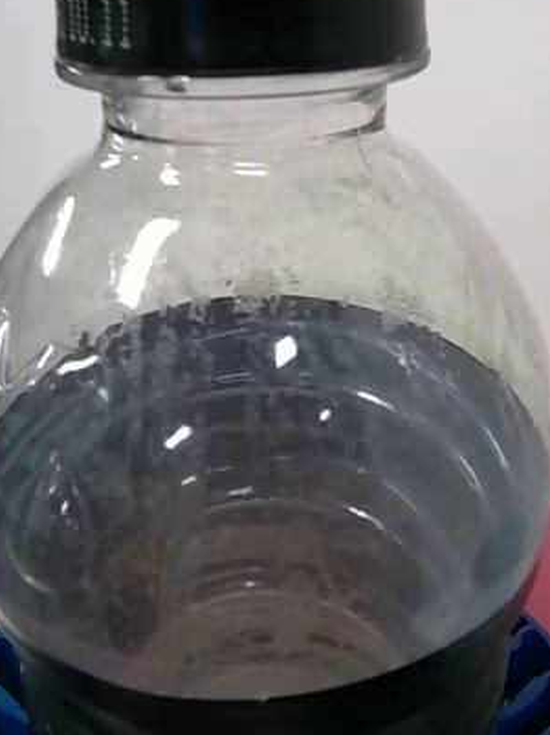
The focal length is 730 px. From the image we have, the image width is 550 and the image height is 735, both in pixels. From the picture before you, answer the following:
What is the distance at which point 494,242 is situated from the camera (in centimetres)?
44.5

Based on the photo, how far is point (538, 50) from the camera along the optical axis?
38.6 centimetres

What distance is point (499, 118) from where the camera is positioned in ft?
1.364

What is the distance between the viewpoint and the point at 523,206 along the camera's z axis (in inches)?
16.63

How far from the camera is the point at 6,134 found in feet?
3.327

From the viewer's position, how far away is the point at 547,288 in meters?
0.428

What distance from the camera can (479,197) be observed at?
444 millimetres

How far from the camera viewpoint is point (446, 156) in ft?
1.483

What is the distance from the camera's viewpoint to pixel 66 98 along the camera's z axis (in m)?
0.834
